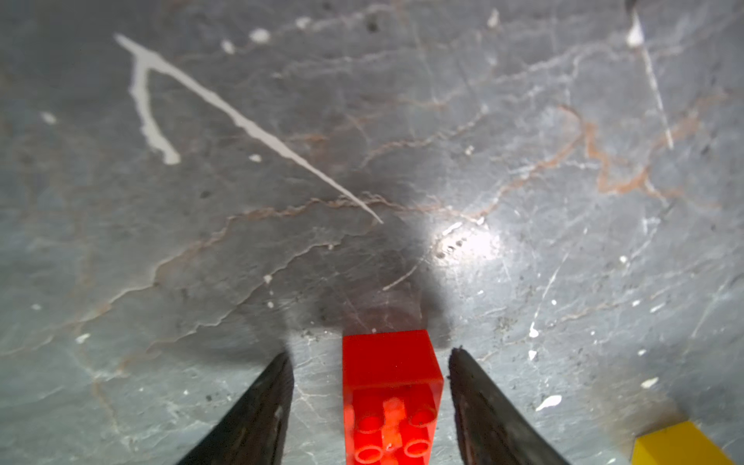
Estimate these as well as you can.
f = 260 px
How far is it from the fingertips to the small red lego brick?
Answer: ~0.018 metres
